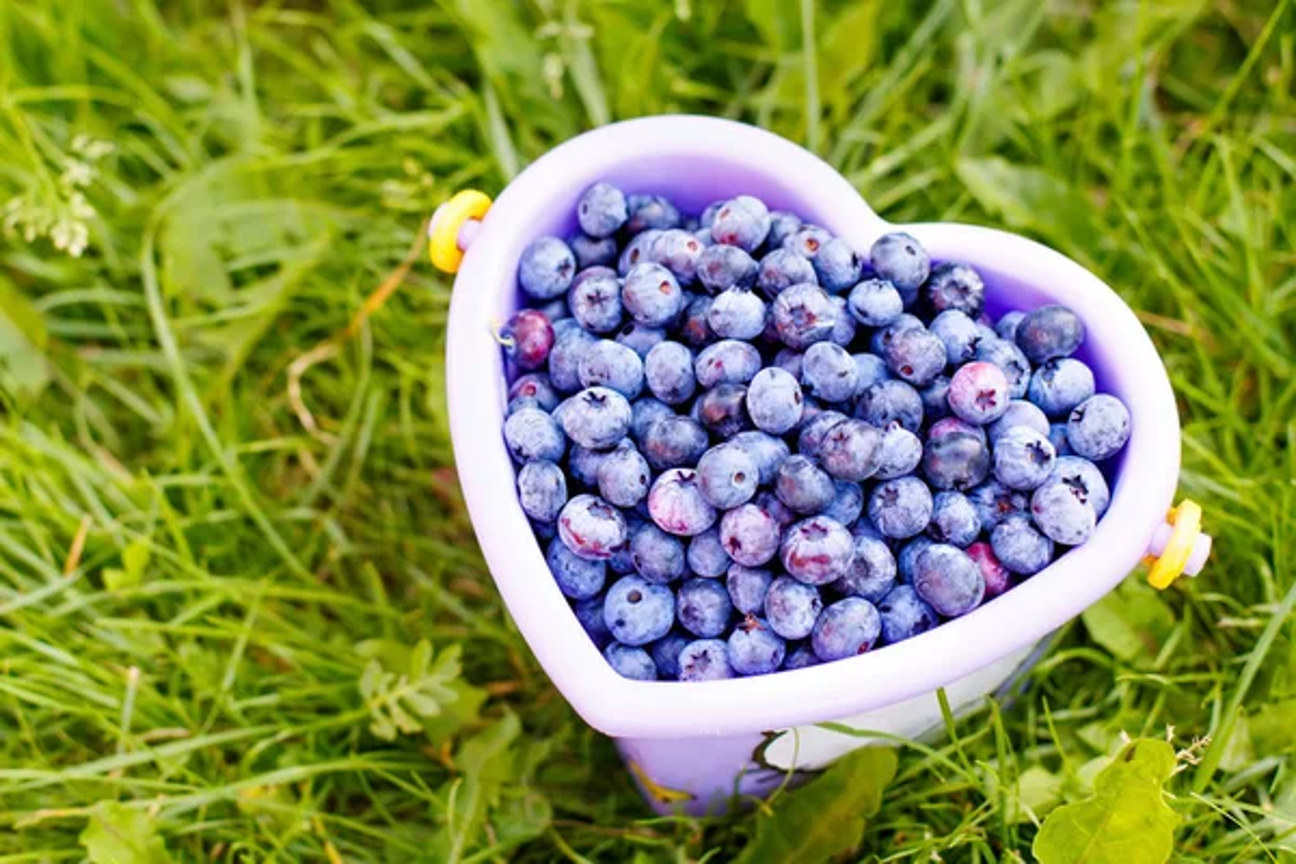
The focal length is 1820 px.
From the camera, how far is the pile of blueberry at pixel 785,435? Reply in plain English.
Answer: From where the picture was taken, the pile of blueberry at pixel 785,435 is about 400 millimeters away.
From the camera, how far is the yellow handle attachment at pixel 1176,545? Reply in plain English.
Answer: From where the picture was taken, the yellow handle attachment at pixel 1176,545 is about 386 millimeters away.
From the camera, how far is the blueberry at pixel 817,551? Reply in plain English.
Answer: From where the picture was taken, the blueberry at pixel 817,551 is about 378 millimeters away.
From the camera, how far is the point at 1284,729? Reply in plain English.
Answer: From where the picture was taken, the point at 1284,729 is about 441 millimeters away.
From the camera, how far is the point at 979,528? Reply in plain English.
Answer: From where the picture was taken, the point at 979,528 is about 392 millimeters away.
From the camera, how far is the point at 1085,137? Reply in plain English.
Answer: From where the picture was taken, the point at 1085,137 is about 539 millimeters away.
